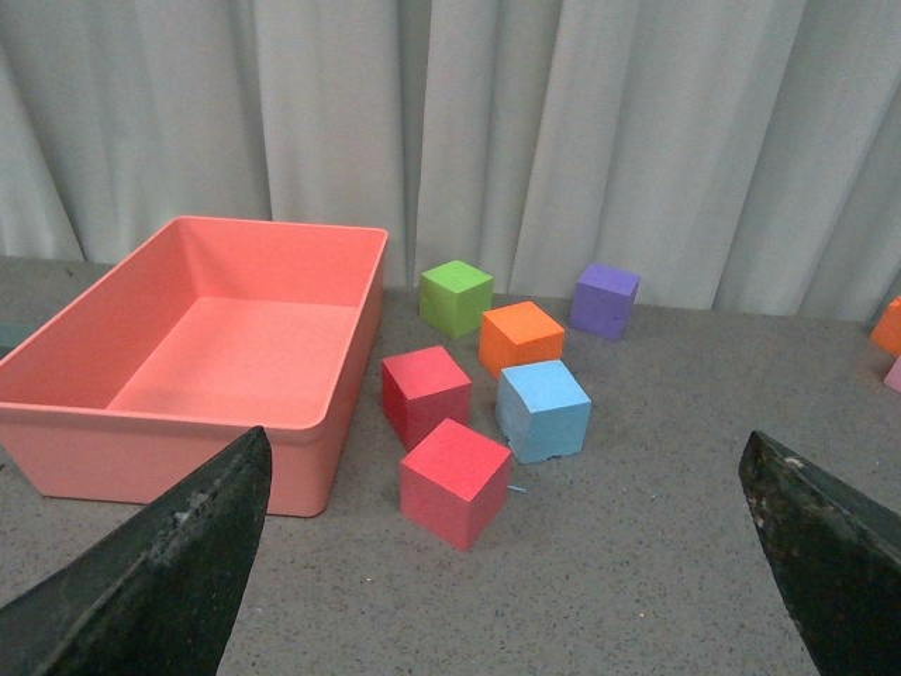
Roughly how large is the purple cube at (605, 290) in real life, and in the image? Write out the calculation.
Actual size ≈ 7.9 cm
Edge pixels: (593, 332), (613, 268)
Size in pixels = √((613 - 593)² + (332 - 268)²) = 67 px
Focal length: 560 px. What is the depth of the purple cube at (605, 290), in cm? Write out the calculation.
Depth = focal length · actual size / size in pixels = 560 · 7.9 / 67 = 66.0 cm
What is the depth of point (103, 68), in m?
0.635
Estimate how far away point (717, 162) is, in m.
0.614
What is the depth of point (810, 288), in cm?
71.1
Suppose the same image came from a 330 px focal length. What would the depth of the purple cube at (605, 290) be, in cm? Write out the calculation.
Depth = focal length · actual size / size in pixels = 330 · 7.9 / 67 = 38.9 cm
